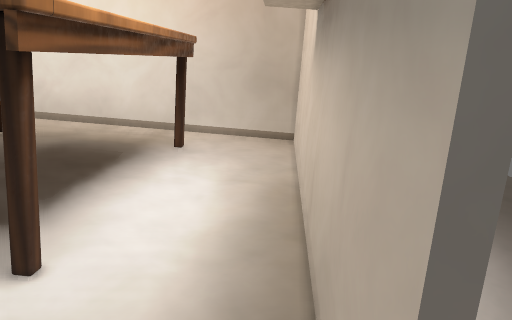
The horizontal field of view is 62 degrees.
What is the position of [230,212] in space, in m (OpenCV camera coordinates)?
(-0.107, 0.220, 1.782)

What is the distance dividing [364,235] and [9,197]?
3.123ft

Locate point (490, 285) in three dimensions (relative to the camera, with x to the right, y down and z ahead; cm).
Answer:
(73.4, 39.3, 133.0)

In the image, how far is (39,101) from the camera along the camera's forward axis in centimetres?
357.0

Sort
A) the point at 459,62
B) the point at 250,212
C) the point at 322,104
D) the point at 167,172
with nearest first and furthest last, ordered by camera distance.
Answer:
the point at 459,62, the point at 322,104, the point at 250,212, the point at 167,172

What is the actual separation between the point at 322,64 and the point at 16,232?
1100 millimetres

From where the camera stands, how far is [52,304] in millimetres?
1062

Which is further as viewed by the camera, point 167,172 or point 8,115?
point 167,172

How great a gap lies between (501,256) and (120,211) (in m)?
1.45

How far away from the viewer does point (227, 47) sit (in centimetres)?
337.2

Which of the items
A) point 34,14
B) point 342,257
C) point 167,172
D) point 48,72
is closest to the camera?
point 342,257

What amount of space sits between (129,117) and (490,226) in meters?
3.46

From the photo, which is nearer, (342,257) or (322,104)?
(342,257)

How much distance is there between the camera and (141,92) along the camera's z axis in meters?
3.50

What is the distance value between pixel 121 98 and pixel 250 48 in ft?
3.75

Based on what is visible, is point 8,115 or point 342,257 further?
point 8,115

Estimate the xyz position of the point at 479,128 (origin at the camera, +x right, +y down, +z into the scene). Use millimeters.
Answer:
(178, -25, 338)

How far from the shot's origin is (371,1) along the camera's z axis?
0.72 m

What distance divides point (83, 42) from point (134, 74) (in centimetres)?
225.2

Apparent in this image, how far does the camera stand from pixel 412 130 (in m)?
0.44

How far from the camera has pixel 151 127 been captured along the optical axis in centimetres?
356.0

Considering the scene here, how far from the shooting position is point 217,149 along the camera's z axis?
2956 mm

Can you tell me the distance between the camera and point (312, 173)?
5.047 ft
